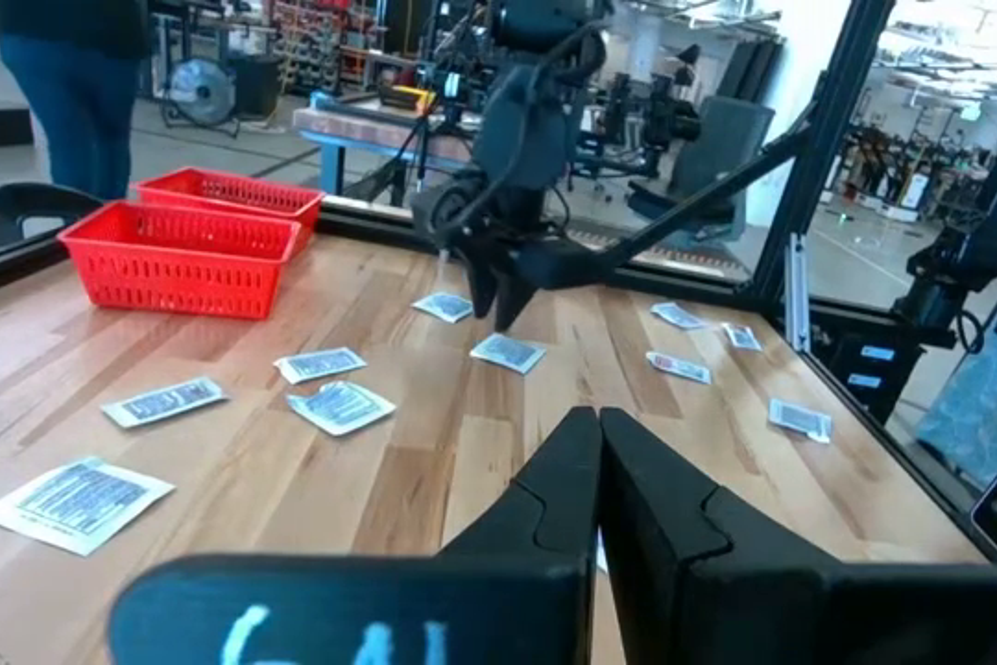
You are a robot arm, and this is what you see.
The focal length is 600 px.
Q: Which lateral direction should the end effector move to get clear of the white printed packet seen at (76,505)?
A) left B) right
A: B
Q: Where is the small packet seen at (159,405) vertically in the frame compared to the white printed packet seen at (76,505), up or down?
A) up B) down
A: A
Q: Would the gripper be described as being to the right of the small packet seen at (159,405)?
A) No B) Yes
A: B
